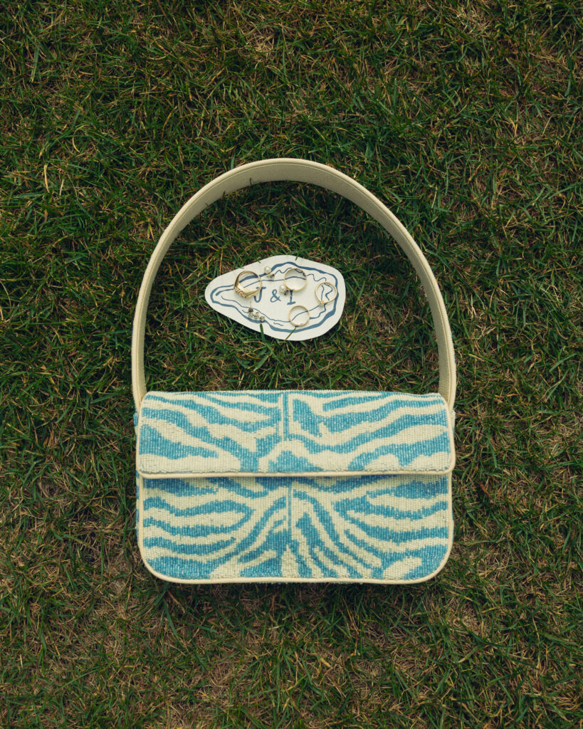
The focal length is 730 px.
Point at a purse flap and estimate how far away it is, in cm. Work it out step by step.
Position in the image: (294, 433)
Edges: (139, 433), (451, 431)
Apparent size = √((451 − 139)² + (433 − 431)²) = 312 px
Real size ≈ 24.4 cm
Distance = focal length × real size / apparent size = 730 × 24.4 / 312 = 57.1 cm
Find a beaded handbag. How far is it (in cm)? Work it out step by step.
Position in the image: (295, 453)
Edges: (277, 159), (304, 579)
Apparent size = √((304 − 277)² + (579 − 159)²) = 421 px
Real size ≈ 33.1 cm
Distance = focal length × real size / apparent size = 730 × 33.1 / 421 = 57.4 cm
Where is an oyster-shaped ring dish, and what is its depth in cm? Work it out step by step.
Position in the image: (282, 297)
Edges: (205, 294), (344, 300)
Apparent size = √((344 − 205)² + (300 − 294)²) = 139 px
Real size ≈ 12.4 cm
Distance = focal length × real size / apparent size = 730 × 12.4 / 139 = 65.1 cm
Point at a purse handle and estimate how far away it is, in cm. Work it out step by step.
Position in the image: (322, 181)
Edges: (160, 240), (427, 263)
Apparent size = √((427 − 160)² + (263 − 240)²) = 268 px
Real size ≈ 22.6 cm
Distance = focal length × real size / apparent size = 730 × 22.6 / 268 = 61.6 cm
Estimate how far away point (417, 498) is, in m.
0.58
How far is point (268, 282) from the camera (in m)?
0.65
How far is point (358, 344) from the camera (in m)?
0.65
